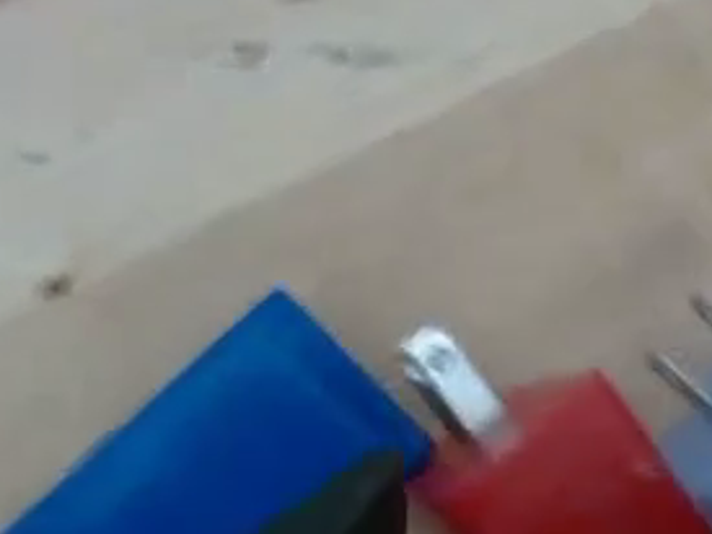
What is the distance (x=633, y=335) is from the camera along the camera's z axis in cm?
14.6

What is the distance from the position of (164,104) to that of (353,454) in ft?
0.220

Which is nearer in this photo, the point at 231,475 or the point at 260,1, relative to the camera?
the point at 231,475

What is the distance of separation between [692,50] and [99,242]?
0.113 meters

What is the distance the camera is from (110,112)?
0.146 meters

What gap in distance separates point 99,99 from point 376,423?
7.0 cm

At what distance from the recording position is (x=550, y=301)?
14.6 cm

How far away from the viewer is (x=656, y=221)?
0.150 m

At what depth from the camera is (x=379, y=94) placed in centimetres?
15.0

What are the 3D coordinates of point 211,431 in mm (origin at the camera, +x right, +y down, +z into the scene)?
(-19, 23, 119)

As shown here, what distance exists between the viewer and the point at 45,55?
146 millimetres

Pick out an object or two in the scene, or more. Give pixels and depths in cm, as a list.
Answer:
- dark blue block (164, 496): 11.6 cm
- small red block (594, 530): 10.4 cm

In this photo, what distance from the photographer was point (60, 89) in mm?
146

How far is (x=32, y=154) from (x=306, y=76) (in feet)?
0.149

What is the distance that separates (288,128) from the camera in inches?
5.81

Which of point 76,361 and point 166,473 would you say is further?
point 76,361

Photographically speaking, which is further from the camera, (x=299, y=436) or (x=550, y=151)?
(x=550, y=151)

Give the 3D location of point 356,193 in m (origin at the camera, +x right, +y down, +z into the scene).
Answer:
(0.001, -0.012, 0.147)
